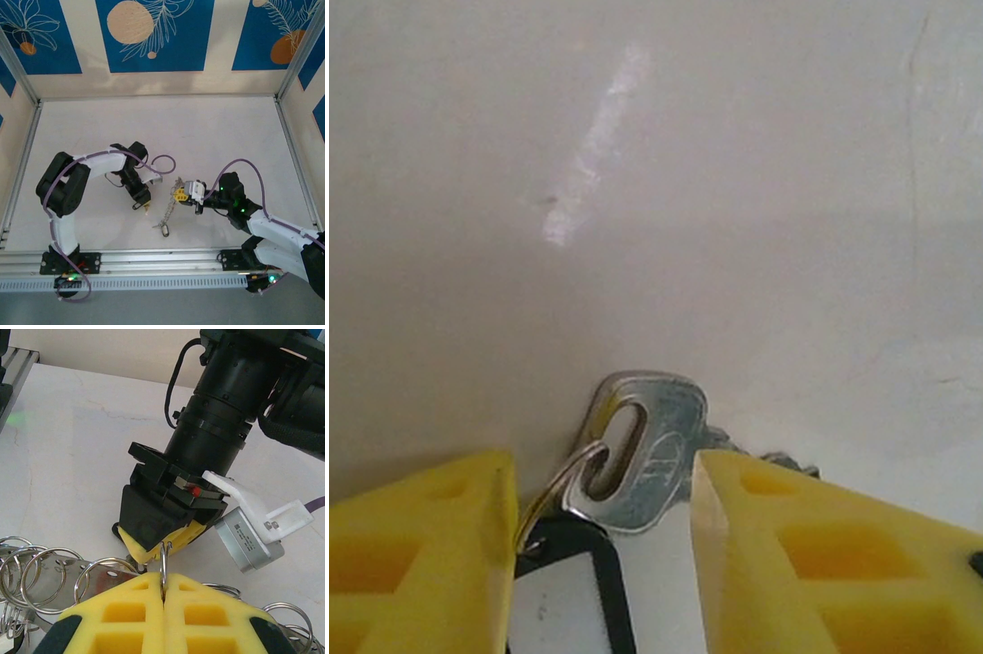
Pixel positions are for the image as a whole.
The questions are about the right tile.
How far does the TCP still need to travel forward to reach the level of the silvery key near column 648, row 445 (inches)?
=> 0.4
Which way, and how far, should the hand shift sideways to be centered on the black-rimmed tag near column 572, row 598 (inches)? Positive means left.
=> 0.2
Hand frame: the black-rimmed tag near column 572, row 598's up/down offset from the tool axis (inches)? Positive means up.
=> -1.0
